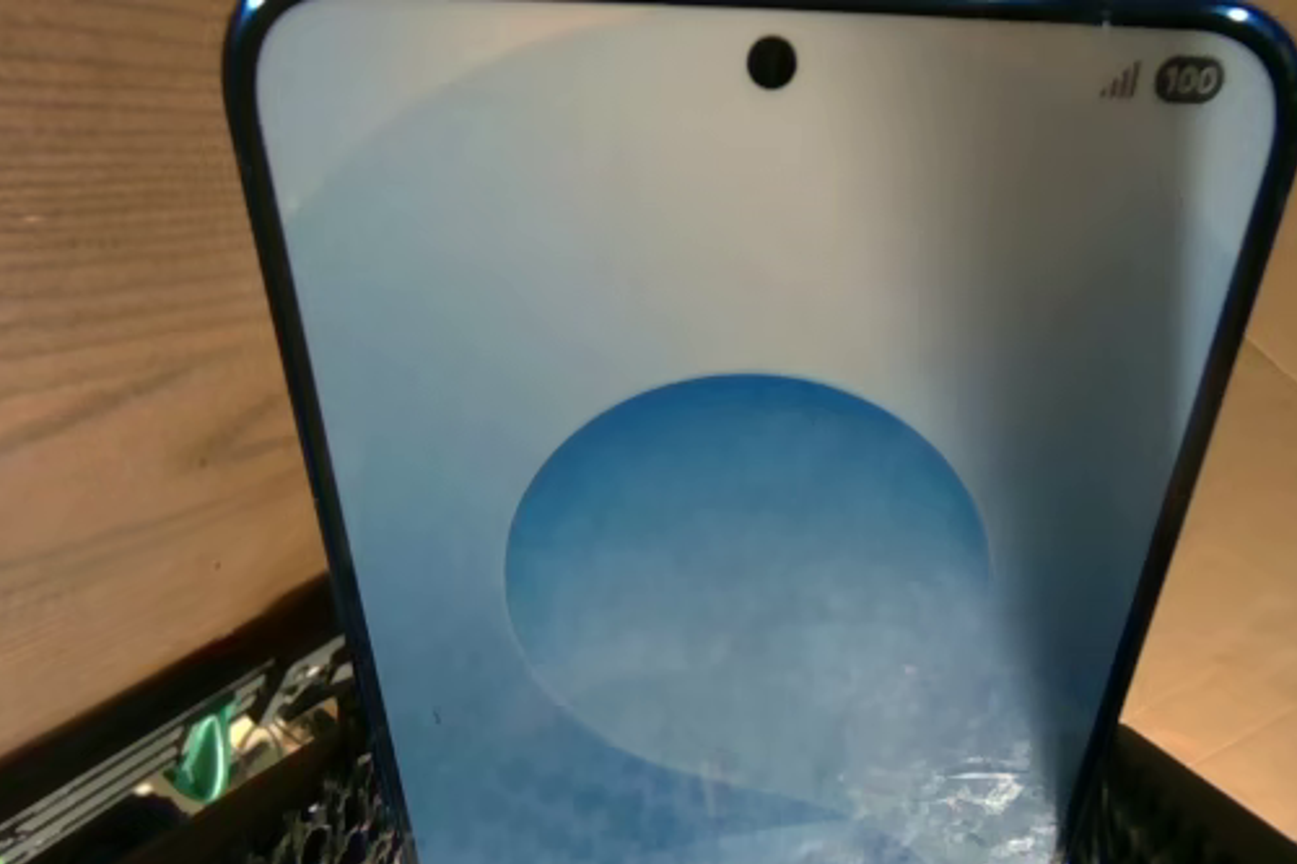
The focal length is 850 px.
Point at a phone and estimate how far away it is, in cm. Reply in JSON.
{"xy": [766, 281], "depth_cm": 6.7}
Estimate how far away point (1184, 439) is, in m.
0.072
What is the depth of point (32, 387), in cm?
19.7
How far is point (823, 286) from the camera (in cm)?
6.7
